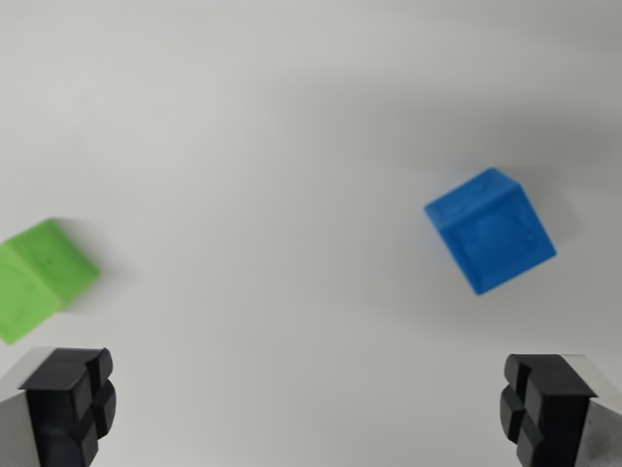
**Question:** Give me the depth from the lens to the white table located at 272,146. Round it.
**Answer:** 13 inches

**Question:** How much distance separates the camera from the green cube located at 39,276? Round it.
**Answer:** 13 inches

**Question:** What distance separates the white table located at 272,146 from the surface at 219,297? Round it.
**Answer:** 5 inches

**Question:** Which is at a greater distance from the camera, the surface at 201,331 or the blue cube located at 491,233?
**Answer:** the surface at 201,331

